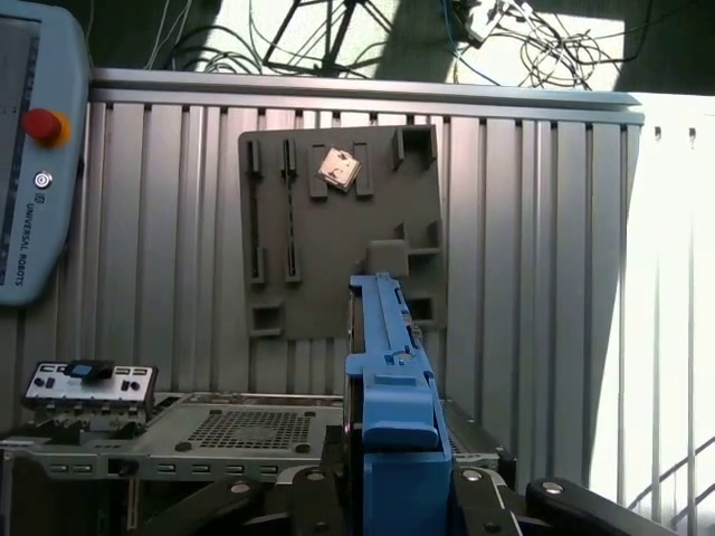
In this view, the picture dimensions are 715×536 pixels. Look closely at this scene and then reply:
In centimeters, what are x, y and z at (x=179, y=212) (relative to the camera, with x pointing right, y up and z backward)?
(-18.7, 6.4, -46.1)

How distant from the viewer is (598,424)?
47.5 centimetres

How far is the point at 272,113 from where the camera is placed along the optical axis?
46.8 cm

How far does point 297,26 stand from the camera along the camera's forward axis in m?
1.308

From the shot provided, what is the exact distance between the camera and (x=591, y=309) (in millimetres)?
478

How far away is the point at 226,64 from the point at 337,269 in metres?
1.110

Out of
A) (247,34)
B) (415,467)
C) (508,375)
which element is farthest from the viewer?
(247,34)

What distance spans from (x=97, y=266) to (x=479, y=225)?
1.327 ft

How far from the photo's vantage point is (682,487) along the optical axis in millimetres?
480

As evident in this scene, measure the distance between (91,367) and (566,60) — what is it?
1.499m

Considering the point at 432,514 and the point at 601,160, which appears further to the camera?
the point at 601,160

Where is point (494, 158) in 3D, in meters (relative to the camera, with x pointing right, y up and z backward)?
(0.148, 0.126, -0.478)

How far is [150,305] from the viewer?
17.98 inches

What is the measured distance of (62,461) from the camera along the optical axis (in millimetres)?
282

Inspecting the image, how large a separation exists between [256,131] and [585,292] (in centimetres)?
39.2

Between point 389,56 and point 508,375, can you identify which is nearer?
point 508,375

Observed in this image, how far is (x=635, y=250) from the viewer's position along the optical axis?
48.3cm

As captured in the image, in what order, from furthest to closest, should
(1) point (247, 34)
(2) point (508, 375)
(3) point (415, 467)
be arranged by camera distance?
1. (1) point (247, 34)
2. (2) point (508, 375)
3. (3) point (415, 467)

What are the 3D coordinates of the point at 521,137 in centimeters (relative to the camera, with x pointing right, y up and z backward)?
(17.9, 14.9, -48.1)

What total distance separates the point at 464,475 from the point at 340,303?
34.8 centimetres

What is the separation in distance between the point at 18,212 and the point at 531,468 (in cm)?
57.9

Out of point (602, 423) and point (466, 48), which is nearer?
point (602, 423)

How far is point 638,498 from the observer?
1.562 feet
